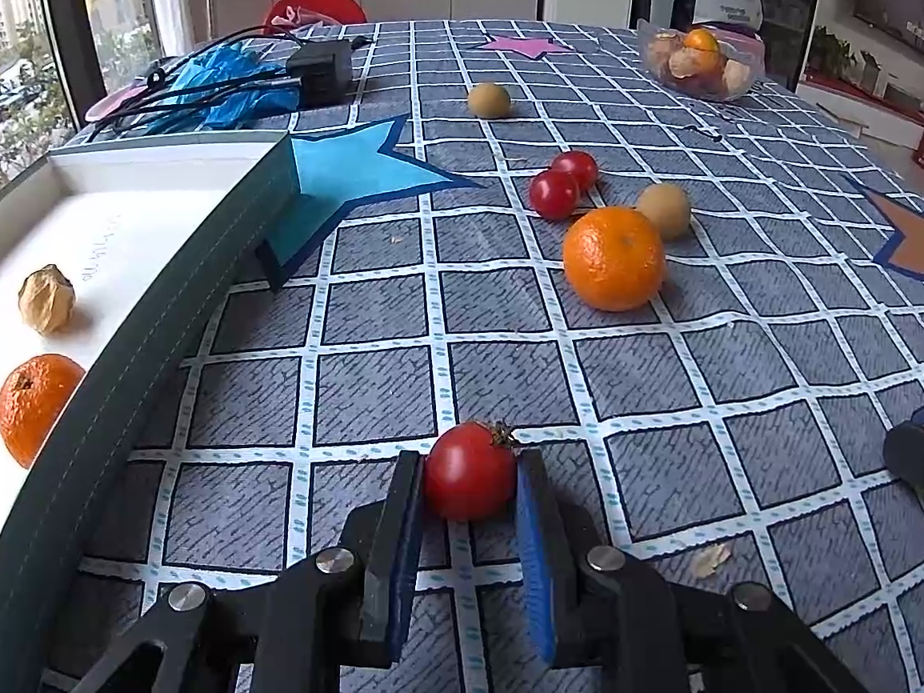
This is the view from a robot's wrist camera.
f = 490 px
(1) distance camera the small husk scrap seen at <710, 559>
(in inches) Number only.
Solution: 4.3
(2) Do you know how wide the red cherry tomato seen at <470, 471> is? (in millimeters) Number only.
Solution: 21
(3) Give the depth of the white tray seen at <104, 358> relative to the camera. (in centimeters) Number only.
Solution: 11.1
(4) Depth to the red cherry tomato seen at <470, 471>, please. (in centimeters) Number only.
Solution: 10.9
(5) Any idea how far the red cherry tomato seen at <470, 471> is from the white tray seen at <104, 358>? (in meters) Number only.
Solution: 0.106
